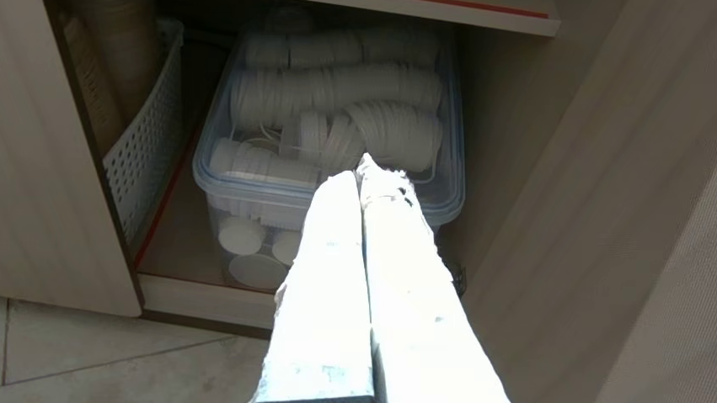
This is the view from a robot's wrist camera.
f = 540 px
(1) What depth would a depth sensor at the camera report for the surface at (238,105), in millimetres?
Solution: 688 millimeters.
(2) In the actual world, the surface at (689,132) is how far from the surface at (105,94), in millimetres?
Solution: 583 millimeters.
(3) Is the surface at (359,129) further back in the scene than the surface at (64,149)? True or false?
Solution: True.
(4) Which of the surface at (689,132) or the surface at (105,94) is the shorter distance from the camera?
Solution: The surface at (689,132).
